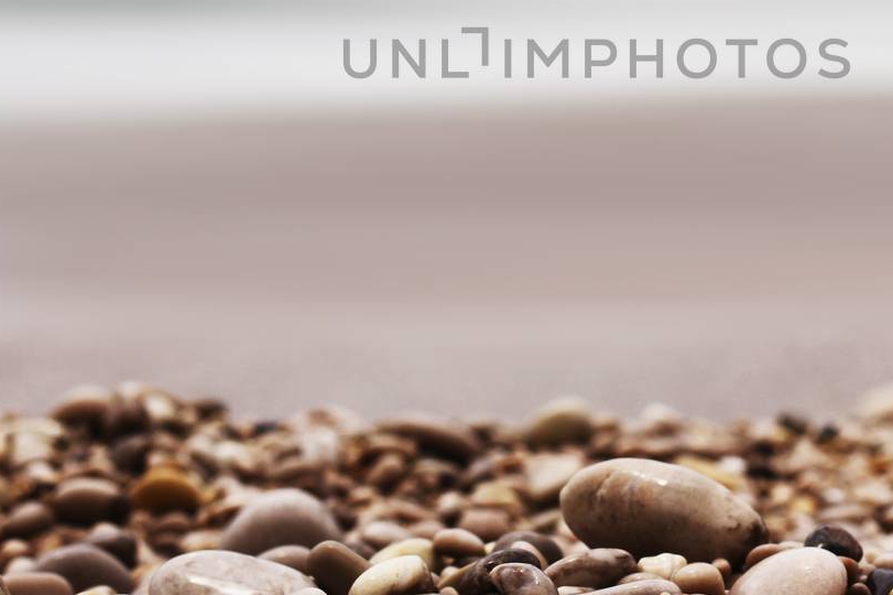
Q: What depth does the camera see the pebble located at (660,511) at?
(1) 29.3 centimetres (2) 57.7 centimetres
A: (2) 57.7 centimetres
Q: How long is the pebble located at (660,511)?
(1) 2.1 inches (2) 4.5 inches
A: (1) 2.1 inches
